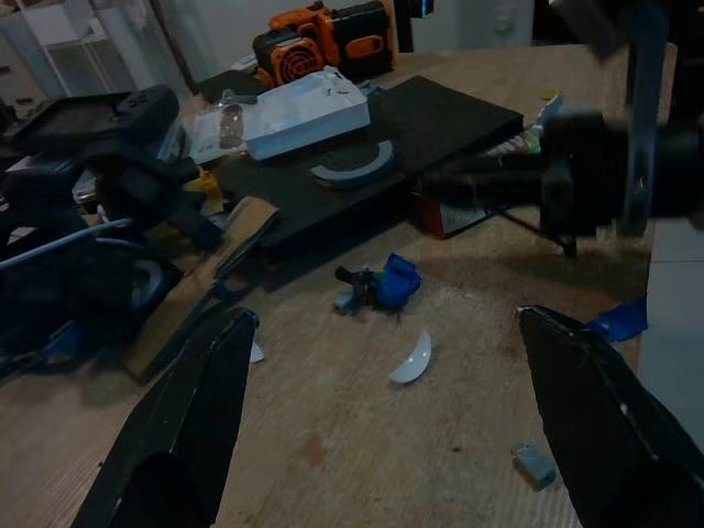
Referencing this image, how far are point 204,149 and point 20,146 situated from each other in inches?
7.60

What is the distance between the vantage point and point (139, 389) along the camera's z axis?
0.900 ft

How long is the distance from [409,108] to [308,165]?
0.384 feet

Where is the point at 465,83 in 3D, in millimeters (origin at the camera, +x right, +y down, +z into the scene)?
(132, -213, 521)

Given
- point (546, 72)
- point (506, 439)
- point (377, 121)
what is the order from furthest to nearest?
1. point (546, 72)
2. point (377, 121)
3. point (506, 439)

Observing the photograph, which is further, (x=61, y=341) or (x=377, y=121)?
(x=377, y=121)

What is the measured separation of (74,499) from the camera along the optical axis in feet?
0.749

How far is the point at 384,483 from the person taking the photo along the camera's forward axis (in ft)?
0.671

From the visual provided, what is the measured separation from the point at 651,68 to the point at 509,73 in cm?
37.1

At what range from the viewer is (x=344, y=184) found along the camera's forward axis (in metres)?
0.322

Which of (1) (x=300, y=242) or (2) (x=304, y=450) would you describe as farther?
(1) (x=300, y=242)

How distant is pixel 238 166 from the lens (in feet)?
1.236

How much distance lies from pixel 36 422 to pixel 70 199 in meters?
0.142

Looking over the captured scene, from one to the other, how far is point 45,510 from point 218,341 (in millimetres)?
227

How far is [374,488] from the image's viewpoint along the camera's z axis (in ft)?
0.668

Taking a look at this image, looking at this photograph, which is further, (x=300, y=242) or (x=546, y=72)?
(x=546, y=72)

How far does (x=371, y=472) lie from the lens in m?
0.210

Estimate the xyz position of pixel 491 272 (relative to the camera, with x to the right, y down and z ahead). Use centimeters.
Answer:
(9.0, 0.7, 29.0)

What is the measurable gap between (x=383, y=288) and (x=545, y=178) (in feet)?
0.371

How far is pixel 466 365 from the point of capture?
24.2cm

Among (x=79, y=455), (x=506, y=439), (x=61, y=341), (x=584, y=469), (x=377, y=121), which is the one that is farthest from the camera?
(x=377, y=121)

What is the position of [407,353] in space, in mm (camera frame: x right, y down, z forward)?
(30, 54, 255)

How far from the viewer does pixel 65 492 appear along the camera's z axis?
0.232 metres
